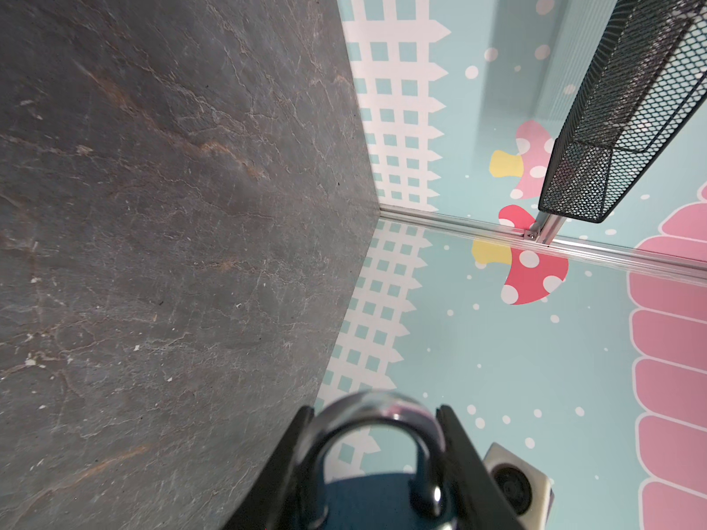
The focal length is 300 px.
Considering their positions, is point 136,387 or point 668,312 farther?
point 668,312

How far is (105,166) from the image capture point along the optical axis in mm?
207

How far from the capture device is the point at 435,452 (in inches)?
2.89

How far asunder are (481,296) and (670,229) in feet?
1.33

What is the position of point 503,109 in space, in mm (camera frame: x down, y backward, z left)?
(-260, -505, -269)

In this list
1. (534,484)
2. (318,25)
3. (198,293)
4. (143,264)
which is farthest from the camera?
(318,25)

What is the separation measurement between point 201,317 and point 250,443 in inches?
9.39

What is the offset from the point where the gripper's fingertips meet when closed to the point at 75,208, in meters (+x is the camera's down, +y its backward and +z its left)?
(-0.082, -0.102, 0.180)

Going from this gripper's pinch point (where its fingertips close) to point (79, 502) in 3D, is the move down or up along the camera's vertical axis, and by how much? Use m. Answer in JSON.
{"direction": "down", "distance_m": 0.118}

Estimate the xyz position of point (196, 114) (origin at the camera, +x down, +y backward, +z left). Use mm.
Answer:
(-121, -258, 133)

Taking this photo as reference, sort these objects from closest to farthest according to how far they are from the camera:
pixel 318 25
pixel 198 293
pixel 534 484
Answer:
1. pixel 534 484
2. pixel 198 293
3. pixel 318 25

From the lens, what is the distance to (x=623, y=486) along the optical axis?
0.52m

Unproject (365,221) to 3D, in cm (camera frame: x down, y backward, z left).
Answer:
(-10.3, -72.4, -3.2)

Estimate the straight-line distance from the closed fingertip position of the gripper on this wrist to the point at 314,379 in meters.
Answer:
0.57

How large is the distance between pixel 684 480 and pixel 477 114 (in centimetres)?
71.5

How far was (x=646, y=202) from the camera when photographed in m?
0.55

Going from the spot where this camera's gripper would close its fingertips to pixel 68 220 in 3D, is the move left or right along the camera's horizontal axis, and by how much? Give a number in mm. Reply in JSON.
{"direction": "left", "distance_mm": 183}

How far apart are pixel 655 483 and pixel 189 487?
751 mm

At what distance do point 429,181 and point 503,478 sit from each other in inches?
25.39

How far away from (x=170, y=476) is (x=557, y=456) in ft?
2.11

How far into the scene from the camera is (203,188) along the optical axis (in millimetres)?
280

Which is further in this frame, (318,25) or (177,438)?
(318,25)

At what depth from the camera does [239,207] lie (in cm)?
32.8

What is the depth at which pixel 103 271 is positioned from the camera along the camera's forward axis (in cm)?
22.1

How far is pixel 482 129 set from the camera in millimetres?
552

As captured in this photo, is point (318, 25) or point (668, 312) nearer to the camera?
point (318, 25)

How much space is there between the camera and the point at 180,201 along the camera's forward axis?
0.26 metres
